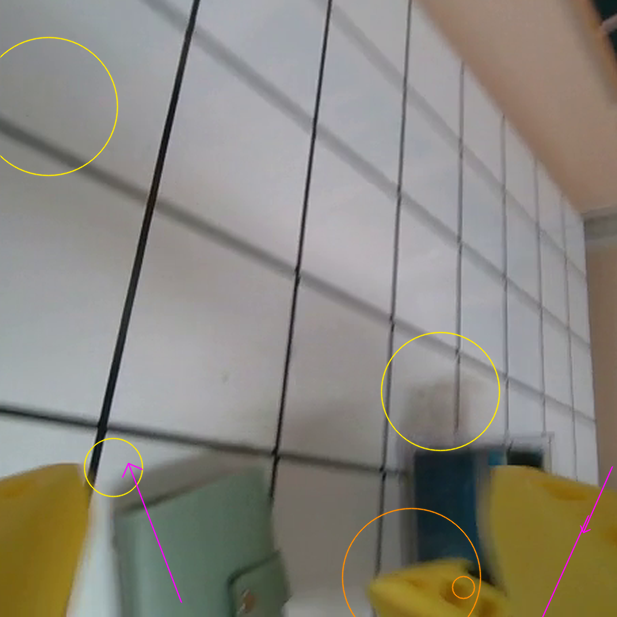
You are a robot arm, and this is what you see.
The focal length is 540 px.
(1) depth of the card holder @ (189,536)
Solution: around 0.220 meters
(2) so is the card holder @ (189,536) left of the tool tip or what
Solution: yes
